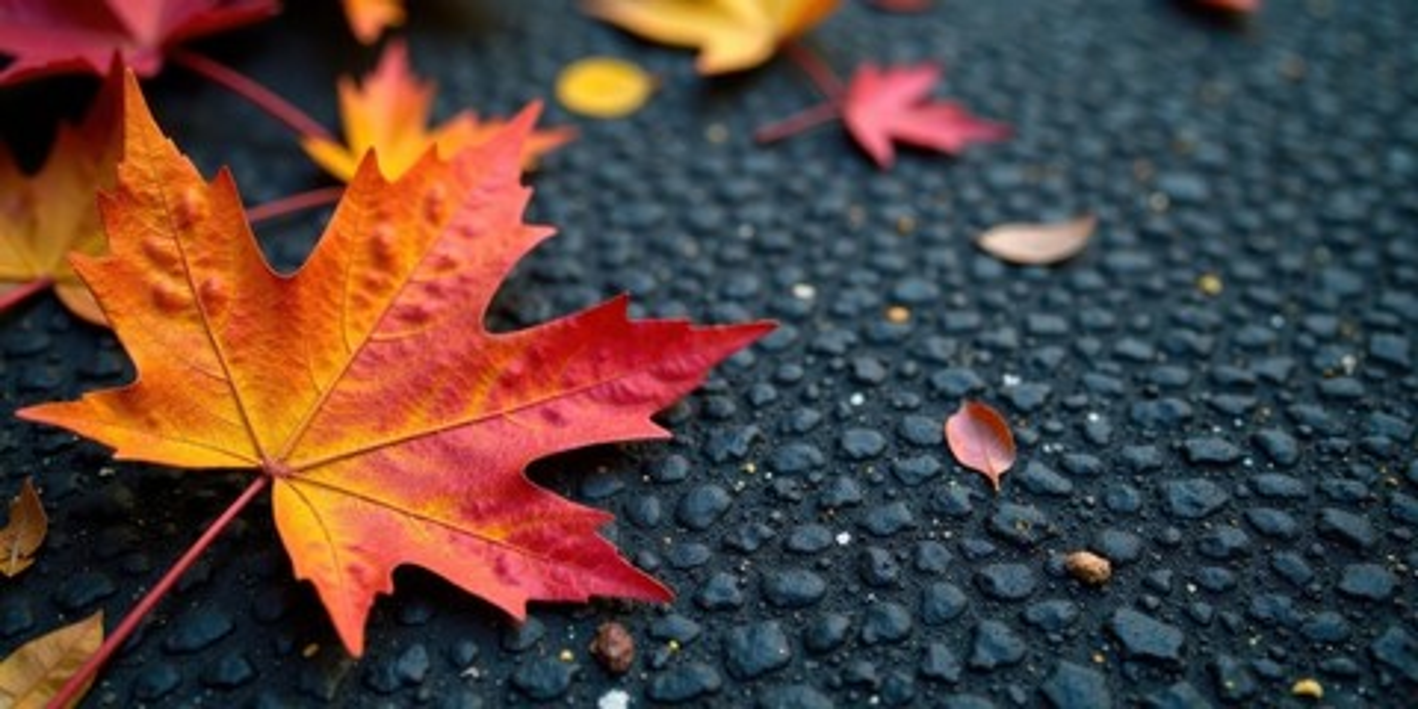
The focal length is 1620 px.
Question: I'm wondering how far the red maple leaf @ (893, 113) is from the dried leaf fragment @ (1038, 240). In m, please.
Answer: 0.040

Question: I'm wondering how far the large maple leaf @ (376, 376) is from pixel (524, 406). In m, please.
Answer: 0.022

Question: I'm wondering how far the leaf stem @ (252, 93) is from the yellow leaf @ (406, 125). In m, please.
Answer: 0.034

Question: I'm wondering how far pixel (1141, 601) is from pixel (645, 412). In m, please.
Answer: 0.077

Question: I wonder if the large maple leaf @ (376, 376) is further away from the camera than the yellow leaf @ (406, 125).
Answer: No.

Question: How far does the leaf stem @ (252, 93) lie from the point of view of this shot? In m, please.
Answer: 0.301

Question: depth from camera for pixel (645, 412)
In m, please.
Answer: 0.236

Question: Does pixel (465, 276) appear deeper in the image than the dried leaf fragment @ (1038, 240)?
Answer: No.

